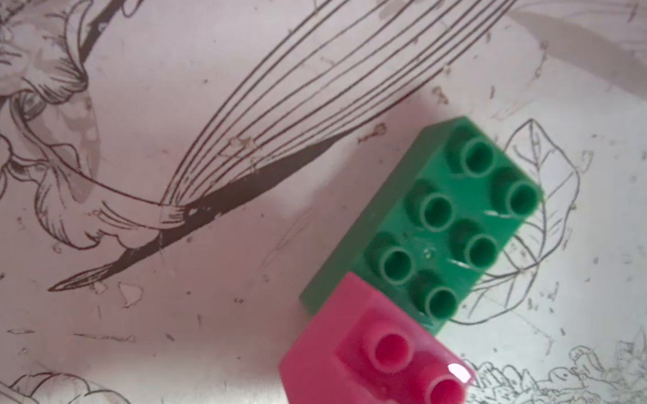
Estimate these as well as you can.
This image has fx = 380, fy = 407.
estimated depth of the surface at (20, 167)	9.8 cm
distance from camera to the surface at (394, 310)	8.6 cm
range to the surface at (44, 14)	9.9 cm
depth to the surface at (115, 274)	10.5 cm
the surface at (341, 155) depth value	12.2 cm
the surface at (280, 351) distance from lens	11.9 cm
